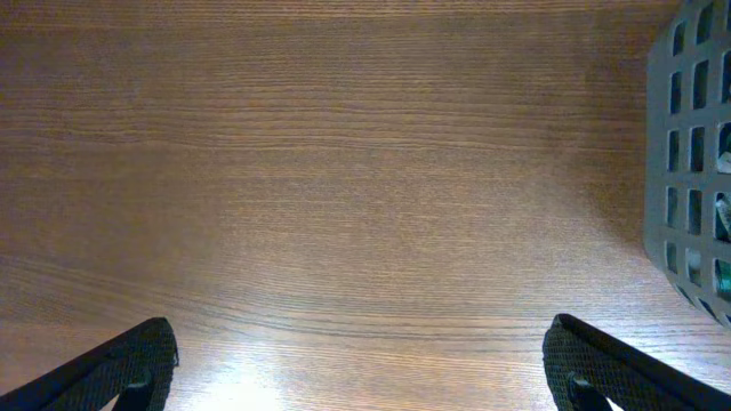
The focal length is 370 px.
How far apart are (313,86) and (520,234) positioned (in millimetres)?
208

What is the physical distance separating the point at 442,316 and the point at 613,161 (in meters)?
0.183

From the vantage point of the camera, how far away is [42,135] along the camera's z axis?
1.129 ft

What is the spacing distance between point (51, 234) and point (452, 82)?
397 millimetres

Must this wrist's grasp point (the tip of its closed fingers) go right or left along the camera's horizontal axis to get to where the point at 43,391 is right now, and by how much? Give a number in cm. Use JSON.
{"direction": "left", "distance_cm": 5.1}

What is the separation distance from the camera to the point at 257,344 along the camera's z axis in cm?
33.8

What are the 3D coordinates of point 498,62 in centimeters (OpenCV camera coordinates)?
(10.2, -11.2, 28.7)

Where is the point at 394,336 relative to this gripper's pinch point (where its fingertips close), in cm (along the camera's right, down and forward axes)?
(2.5, 7.9, 22.5)

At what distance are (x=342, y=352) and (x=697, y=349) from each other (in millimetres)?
286

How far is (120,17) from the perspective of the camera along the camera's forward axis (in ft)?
1.059

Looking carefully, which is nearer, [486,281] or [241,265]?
[486,281]

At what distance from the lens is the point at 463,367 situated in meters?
0.316

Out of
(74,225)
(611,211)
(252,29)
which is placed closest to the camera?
(611,211)

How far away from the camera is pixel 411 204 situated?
0.307 m

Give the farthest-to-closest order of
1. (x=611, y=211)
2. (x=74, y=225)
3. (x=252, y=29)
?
1. (x=74, y=225)
2. (x=252, y=29)
3. (x=611, y=211)

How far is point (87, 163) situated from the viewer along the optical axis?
0.341 meters

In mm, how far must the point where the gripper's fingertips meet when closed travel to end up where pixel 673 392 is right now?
62

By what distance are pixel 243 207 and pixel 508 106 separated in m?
0.236

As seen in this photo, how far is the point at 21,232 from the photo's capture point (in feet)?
1.174

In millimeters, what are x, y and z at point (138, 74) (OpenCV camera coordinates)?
(-202, -117, 326)

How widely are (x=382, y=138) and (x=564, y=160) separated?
144 mm

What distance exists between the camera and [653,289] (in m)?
0.290

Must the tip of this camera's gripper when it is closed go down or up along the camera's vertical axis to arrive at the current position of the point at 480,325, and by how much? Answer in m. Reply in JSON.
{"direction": "down", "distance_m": 0.067}

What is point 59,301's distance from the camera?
360mm

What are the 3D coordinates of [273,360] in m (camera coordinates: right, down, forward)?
(-0.085, 0.141, 0.338)

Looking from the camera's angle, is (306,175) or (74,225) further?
(74,225)
